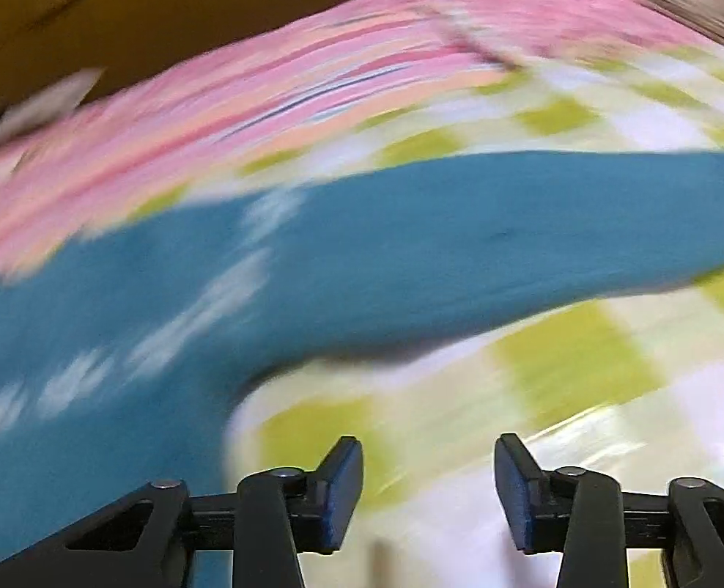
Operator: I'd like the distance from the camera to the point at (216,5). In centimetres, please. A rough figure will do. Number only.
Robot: 183
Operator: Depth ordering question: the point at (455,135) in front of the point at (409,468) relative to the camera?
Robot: No
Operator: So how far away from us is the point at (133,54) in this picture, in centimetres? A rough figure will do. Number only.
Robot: 186
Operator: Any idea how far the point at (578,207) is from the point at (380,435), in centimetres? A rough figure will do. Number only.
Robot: 15
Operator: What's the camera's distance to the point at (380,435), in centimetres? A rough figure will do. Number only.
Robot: 21
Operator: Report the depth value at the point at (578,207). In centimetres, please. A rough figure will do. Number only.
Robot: 26
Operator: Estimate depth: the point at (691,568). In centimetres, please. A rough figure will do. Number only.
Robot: 6
